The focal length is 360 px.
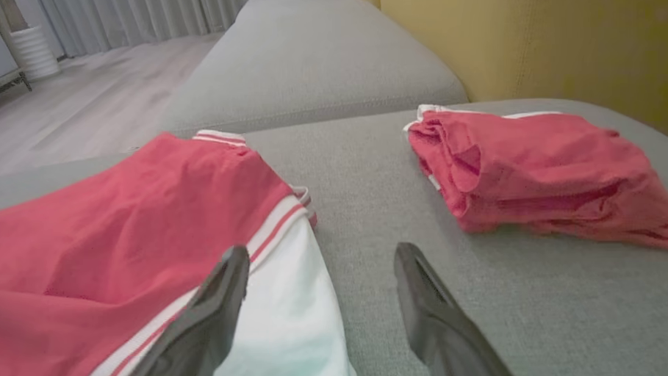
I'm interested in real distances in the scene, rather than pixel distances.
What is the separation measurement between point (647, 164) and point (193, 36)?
12.445 ft

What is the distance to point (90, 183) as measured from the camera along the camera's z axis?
1.073 feet

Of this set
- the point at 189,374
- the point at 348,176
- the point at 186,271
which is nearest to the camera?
the point at 189,374

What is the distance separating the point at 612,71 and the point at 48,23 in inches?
170.91

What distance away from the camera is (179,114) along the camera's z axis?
62.3cm

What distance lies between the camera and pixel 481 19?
60.5 cm

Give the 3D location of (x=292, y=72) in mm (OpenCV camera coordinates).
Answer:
(-75, -206, 670)

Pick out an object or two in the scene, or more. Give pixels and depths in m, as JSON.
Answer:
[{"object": "yellow backrest", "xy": [550, 14], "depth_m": 0.500}, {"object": "white sleeve", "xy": [280, 344], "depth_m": 0.167}]

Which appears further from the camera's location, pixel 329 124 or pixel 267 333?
pixel 329 124

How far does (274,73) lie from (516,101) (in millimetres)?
405

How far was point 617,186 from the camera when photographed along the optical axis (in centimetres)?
20.7

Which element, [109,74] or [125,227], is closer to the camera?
[125,227]

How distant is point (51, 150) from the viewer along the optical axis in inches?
59.88

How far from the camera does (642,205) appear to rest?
0.675 feet

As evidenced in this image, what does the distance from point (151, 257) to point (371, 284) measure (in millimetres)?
133

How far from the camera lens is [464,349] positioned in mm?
71

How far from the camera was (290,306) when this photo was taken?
186mm

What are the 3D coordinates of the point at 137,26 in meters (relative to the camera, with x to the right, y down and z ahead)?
(-1.839, -1.511, 3.415)
